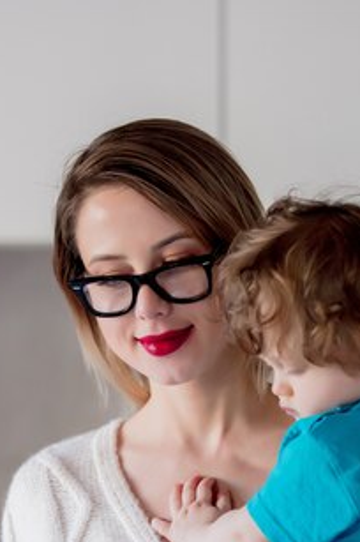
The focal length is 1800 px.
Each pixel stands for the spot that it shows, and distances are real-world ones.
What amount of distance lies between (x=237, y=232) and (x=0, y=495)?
5.93 ft

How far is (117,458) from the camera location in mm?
1547

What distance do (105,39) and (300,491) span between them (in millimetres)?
1686

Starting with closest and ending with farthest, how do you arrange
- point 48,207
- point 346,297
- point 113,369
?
point 346,297 → point 113,369 → point 48,207

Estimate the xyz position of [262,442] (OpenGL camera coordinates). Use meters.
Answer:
(0.07, -0.15, -1.54)

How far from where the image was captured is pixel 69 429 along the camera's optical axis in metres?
3.19

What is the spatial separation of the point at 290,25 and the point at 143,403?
4.43 ft

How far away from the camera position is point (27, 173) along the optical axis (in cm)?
284

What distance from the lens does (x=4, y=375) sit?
10.5 ft

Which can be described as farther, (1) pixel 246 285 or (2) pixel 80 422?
(2) pixel 80 422

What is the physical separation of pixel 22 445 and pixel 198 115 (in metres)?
0.72

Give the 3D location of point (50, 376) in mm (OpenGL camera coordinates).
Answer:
(-231, -188, -3200)

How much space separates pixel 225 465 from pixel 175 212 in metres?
0.23

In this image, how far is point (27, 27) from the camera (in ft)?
9.34

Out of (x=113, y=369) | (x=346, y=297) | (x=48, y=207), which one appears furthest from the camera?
(x=48, y=207)

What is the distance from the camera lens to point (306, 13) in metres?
2.90

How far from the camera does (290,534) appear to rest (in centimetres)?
127

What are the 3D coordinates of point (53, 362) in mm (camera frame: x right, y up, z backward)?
(-225, -163, -3199)

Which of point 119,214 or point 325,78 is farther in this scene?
point 325,78

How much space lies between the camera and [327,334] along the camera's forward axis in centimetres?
126

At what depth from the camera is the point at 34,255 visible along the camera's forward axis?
3.20m

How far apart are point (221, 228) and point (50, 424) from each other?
1.78 meters
